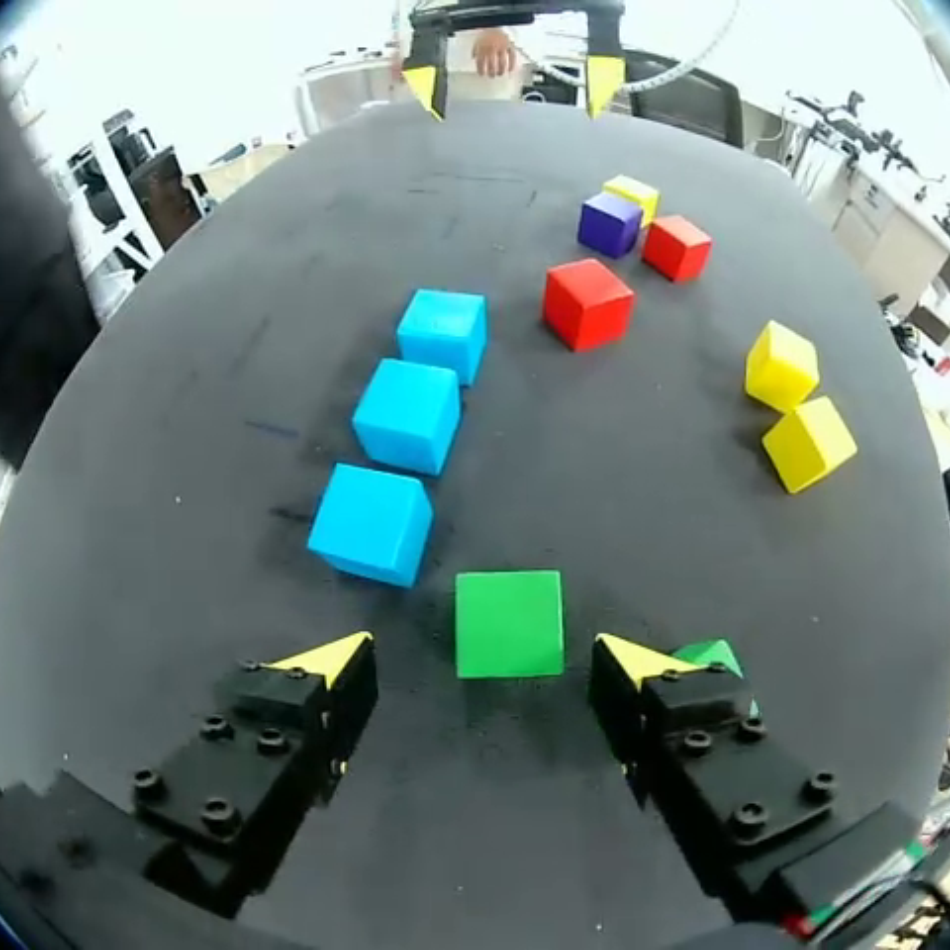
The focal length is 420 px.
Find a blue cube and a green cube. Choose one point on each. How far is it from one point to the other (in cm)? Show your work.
Blue cube: at (408, 410), depth ~ 14.2 cm
Green cube: at (509, 618), depth ~ 11.3 cm
Offset across the image ~ 7.1 cm
Depth offset = 14.2 - 11.3 = 2.9 cm
Straight-line distance = sqrt(offset across the image**2 + depth offset**2) = sqrt(7.1**2 + 2.9**2) = 7.7 cm
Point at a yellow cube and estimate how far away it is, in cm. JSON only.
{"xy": [808, 444], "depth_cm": 13.7}
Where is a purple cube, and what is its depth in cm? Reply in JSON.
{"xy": [610, 218], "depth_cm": 20.4}
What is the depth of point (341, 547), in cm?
12.0
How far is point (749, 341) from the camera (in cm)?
19.7
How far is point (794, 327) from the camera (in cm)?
20.6
